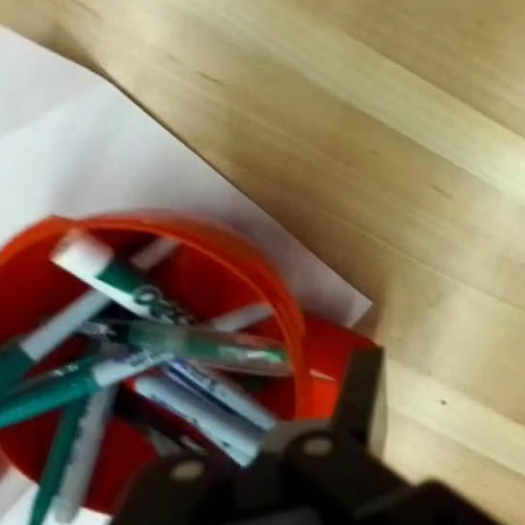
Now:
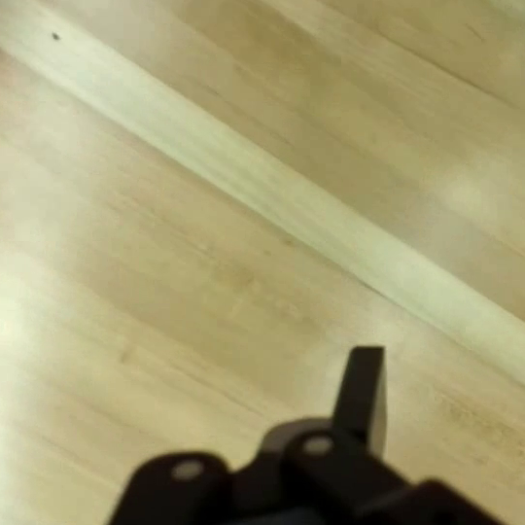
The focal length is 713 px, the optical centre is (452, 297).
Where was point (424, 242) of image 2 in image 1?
out of view
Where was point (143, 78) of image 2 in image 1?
[507, 424]
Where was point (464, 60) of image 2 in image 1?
out of view
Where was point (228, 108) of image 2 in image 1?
out of view
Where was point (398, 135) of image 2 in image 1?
out of view
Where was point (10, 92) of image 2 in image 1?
[403, 441]
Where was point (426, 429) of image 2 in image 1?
out of view
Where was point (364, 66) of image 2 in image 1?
out of view
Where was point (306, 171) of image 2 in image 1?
out of view
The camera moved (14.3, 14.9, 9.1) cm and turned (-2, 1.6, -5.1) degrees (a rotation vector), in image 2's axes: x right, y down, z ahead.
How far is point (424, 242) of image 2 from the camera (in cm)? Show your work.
Same point in image 1: out of view, so can't triangulate
Depth by eye ~ 32.5 cm
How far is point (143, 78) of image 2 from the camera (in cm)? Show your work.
Same point in image 1: (507, 424)
Lens distortion: small
Without the rotation = (507, 424) rotated by (2, -1.6, 5.1) degrees = (476, 402)
Parallax in x = 476 - 143 = 333 px
Pixels from centre = 476 - 452 = 24 px
Depth = (focal length * move right - pixels from centre * move ahead) / parallax = (713 * 14.3 - 24 * 9.1) / 333 = (10195.9 - 218.4) / 333 = 9977.5 / 333 = 30.0 cm
